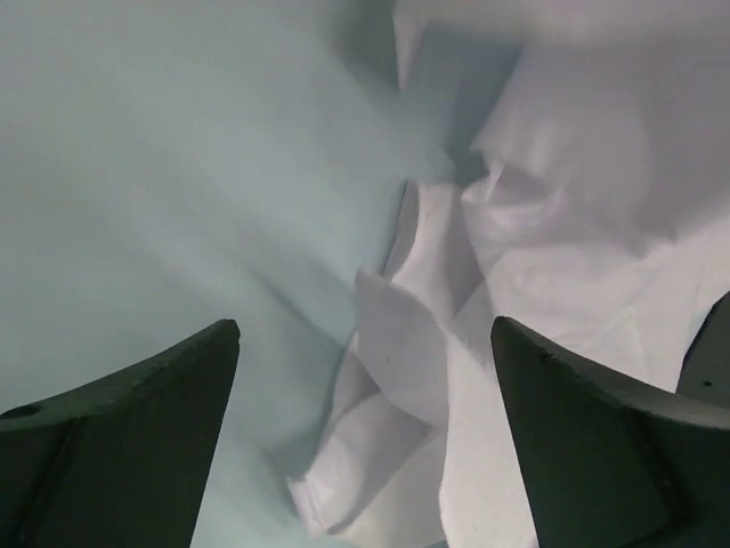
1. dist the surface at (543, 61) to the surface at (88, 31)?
about 24.7 centimeters
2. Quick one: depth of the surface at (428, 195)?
about 24.5 centimeters
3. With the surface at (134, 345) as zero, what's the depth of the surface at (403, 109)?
about 5.1 centimeters
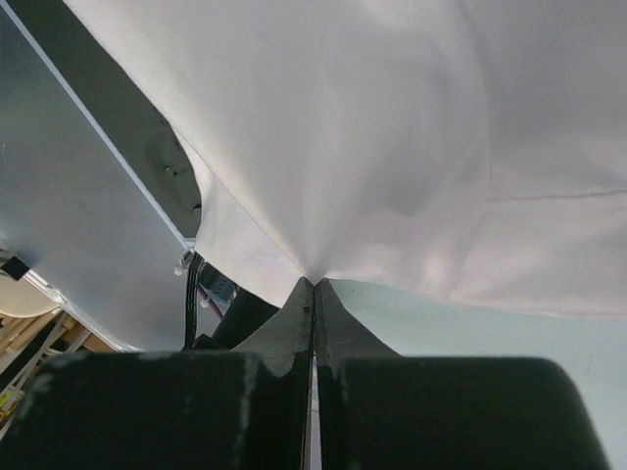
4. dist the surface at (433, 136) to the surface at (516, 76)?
about 3.9 centimeters
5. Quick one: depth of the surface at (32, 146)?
about 30.8 centimeters
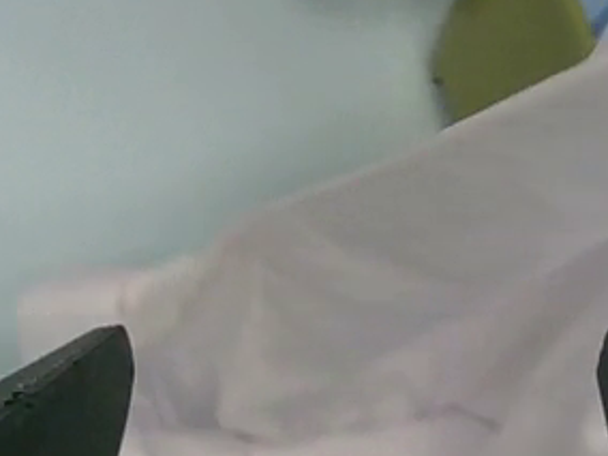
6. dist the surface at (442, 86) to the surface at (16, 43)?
about 27.3 centimeters
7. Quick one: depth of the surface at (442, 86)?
about 58.9 centimeters
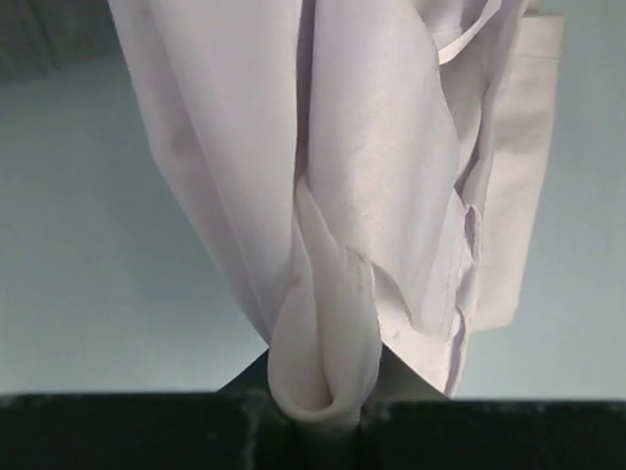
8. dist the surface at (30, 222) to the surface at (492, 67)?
about 21.9 centimeters
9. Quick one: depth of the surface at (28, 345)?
about 24.2 centimeters
